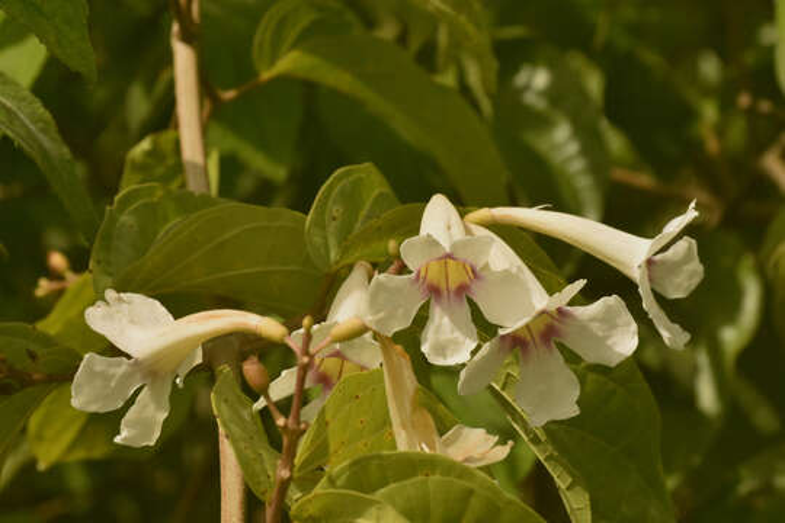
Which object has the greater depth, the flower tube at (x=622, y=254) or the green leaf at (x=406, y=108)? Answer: The green leaf.
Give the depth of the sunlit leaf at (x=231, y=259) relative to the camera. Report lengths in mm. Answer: 361 mm.
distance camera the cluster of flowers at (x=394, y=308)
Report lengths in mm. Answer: 315 mm.
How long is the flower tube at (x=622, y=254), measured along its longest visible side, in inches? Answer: 1.7 in.
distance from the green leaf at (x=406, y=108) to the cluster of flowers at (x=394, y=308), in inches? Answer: 5.0 in.
